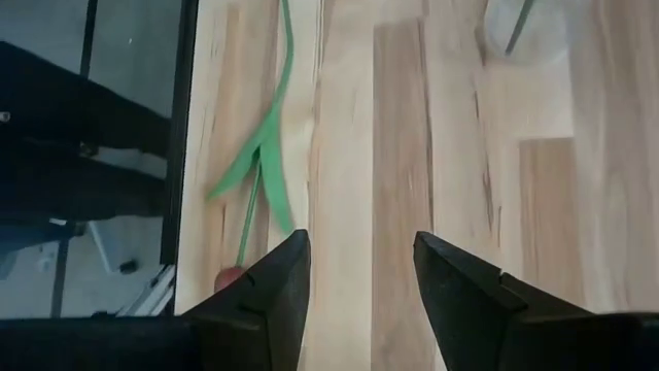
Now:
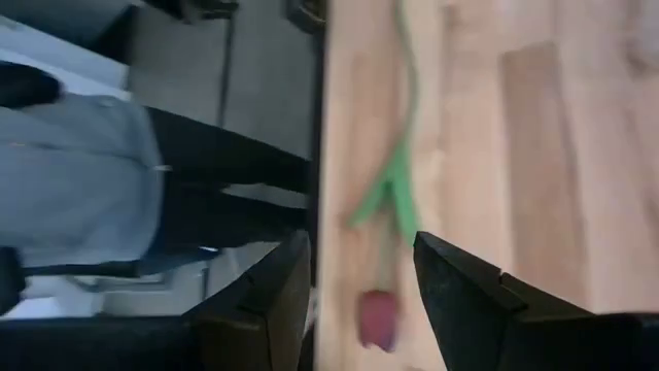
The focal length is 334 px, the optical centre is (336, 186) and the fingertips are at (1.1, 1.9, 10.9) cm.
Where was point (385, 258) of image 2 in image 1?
[248, 232]
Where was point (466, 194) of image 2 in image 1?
[335, 166]
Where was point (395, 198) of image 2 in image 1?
[261, 167]
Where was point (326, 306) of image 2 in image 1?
[185, 283]
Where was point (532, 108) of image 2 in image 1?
[399, 82]
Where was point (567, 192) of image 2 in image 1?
[424, 170]
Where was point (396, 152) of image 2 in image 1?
[267, 117]
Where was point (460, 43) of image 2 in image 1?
[337, 9]
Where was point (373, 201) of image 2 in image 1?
[240, 171]
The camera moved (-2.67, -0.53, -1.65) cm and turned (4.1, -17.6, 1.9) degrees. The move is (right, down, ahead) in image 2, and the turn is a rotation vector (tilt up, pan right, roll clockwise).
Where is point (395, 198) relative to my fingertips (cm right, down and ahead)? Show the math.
Same point in image 1: (261, 167)
Lens distortion: small
Without the rotation = (261, 167) rotated by (-4.1, 17.6, -1.9) degrees = (365, 192)
Disparity in x = 365 − 395 = -30 px
Pixels from centre = 365 − 336 = 29 px
Depth = (focal length × move right − pixels from centre × move ahead) ÷ disparity = (334 × (-2.67) − 29 × (-1.65)) ÷ (-30) = (-891.78 − (-47.85)) ÷ (-30) = -843.93 ÷ (-30) = 28.1 cm
Right of the camera = (x − centre x) × depth ÷ focal length = (395 − 336) × 28.1 ÷ 334 = 5.0 cm
Down from the camera = (y − centre y) × depth ÷ focal length = (198 − 186) × 28.1 ÷ 334 = 1.0 cm
From the fingertips = (right, down, depth) − fingertips = (5.0, 1.0, 28.1) − (1.1, 1.9, 10.9) = (3.9, -0.9, 17.2) cm
Between the fingers? no
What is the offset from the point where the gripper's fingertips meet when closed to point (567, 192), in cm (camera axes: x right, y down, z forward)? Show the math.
Same point in image 1: (424, 170)
Lens distortion: small, but there's too little parallax to triangulate reliably
Depth by eye ≈ 22.5 cm
Right of the camera ≈ 15.8 cm
Down from the camera ≈ 0.4 cm
From the fingertips = (right, down, depth) − fingertips = (15.8, 0.4, 22.5) − (1.1, 1.9, 10.9) = (14.7, -1.5, 11.6) cm
Between the fingers? no
